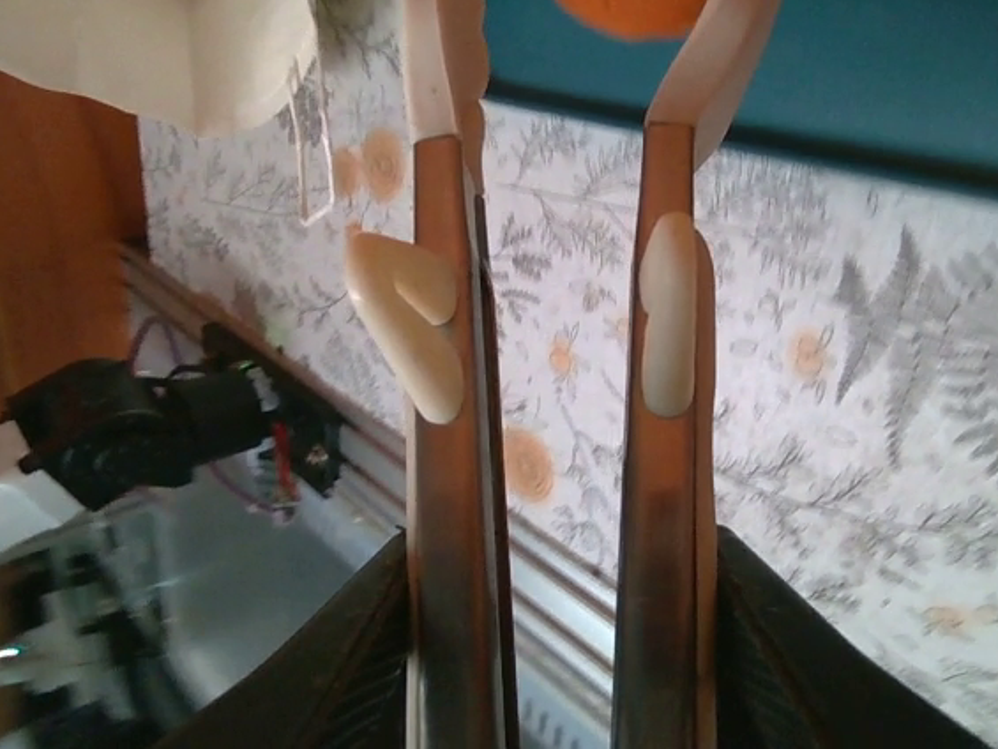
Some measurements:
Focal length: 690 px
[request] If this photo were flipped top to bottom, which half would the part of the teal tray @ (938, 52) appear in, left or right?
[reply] right
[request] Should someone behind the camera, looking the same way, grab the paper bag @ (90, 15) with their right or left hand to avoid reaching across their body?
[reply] left
